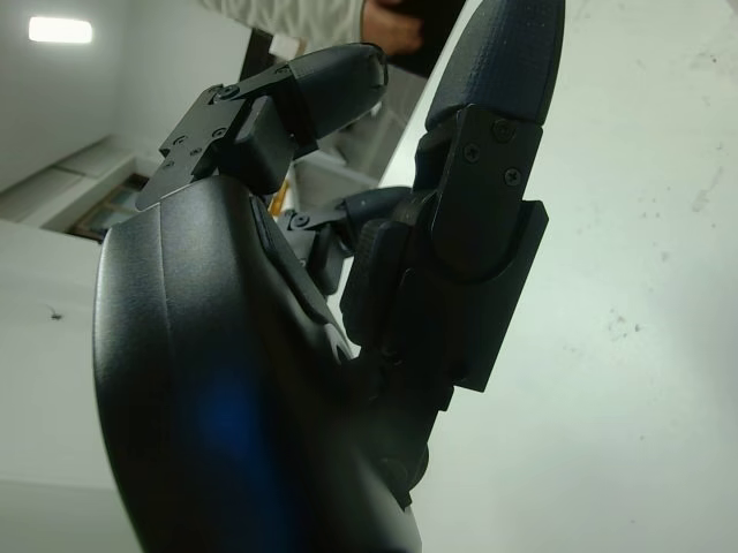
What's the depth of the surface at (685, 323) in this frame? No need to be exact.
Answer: 0.11 m from the camera.
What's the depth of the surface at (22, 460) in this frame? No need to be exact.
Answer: 0.79 m from the camera.
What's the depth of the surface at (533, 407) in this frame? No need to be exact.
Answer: 0.16 m from the camera.
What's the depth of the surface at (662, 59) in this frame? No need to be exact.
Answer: 0.14 m from the camera.
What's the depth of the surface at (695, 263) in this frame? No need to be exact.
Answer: 0.11 m from the camera.
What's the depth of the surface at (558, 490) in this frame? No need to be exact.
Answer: 0.14 m from the camera.
